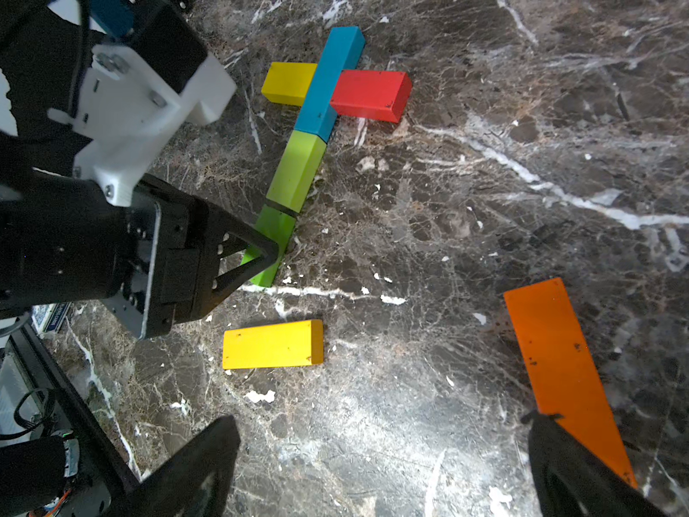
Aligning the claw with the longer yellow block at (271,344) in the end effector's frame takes 81 millimetres to the left and 60 millimetres down.
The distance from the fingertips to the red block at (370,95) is 212 millimetres.
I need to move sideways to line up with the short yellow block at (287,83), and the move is 84 millimetres to the left.
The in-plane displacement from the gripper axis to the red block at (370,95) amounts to 8 millimetres to the left and 97 millimetres up.
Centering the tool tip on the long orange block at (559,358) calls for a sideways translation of 88 millimetres to the right.
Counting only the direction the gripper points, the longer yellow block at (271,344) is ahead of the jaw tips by 108 millimetres.
